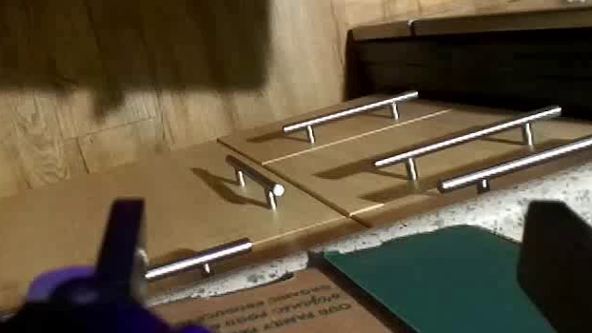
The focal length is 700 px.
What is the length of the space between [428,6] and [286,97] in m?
0.34

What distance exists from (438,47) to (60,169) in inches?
27.16

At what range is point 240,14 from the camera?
4.272ft

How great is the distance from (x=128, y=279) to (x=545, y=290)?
0.09 m

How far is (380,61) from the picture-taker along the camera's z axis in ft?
4.20

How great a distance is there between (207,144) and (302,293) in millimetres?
798

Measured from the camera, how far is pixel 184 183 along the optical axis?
0.90 metres

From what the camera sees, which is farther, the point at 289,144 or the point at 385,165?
the point at 289,144

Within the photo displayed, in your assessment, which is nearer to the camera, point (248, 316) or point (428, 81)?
point (248, 316)

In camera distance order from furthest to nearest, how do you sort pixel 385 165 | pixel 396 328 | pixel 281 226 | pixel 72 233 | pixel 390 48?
pixel 390 48, pixel 72 233, pixel 385 165, pixel 281 226, pixel 396 328

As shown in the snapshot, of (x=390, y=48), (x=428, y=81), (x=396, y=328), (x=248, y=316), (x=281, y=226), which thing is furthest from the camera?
(x=390, y=48)

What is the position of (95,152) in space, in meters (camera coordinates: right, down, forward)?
(-0.372, -0.025, 1.260)

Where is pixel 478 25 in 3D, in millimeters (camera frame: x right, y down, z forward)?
(235, -187, 955)

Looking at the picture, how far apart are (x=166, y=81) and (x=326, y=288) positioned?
0.92m

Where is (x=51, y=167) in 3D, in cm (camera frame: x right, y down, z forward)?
(-44.9, 0.3, 124.0)

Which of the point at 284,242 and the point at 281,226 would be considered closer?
the point at 284,242

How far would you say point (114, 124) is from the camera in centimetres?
126.3

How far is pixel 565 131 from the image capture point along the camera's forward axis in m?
0.73

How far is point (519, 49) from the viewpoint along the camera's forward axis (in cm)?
88.7

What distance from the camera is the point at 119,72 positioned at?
4.102 ft

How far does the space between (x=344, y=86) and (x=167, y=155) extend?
40.4cm

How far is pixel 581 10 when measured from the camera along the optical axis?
765 millimetres

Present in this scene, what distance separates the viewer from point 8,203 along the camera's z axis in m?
1.08
